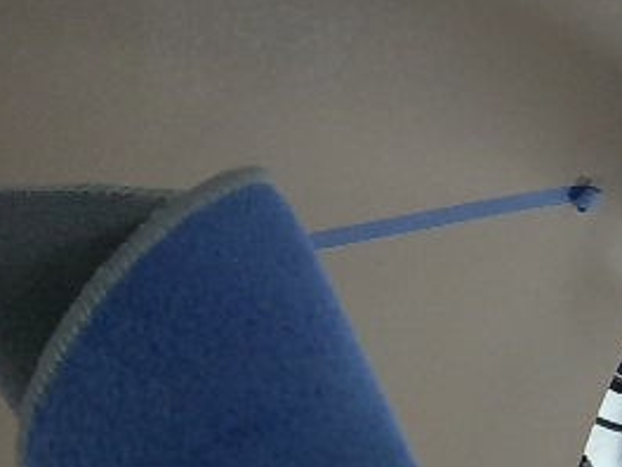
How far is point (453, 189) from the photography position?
50.7 centimetres

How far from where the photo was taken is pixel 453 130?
486 millimetres

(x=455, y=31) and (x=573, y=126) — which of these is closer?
(x=455, y=31)

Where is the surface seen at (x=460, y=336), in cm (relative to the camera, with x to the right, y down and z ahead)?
(7.9, 5.4, 57.3)

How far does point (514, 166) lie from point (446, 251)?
2.02 inches

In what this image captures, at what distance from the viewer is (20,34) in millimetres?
369

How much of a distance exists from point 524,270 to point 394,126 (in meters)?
0.138

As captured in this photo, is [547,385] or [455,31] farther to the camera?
[547,385]

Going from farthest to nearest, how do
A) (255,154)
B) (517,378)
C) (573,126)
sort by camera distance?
(517,378), (573,126), (255,154)

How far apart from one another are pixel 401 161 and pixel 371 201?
2.2cm

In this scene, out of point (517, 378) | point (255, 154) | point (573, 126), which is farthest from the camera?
point (517, 378)

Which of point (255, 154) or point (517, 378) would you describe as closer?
point (255, 154)

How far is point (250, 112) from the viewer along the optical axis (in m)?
0.430

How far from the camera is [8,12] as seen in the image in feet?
1.189

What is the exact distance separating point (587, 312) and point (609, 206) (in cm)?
7.6

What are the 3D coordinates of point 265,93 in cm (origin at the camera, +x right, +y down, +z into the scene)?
(-1.8, -5.4, 42.8)

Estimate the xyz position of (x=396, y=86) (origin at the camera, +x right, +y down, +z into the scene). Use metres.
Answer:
(0.035, -0.060, 0.456)

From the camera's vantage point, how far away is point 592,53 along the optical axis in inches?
19.59

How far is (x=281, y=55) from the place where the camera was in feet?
1.382

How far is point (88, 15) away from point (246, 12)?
59 mm

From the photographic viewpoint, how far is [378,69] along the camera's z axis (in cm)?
44.7

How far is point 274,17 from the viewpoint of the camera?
41.1 cm
